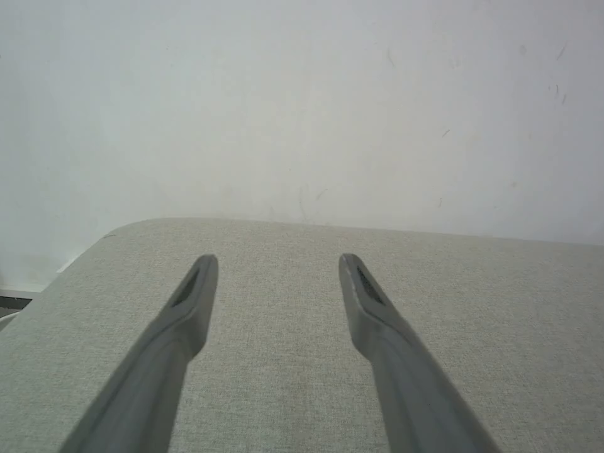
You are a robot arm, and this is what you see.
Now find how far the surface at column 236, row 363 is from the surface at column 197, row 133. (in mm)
423 millimeters
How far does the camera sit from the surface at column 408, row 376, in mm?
64 millimeters
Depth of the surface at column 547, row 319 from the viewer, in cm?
28.1 centimeters
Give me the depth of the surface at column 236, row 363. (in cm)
23.2 centimeters
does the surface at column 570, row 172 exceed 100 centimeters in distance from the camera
no
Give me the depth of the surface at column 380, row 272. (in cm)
33.7 centimeters
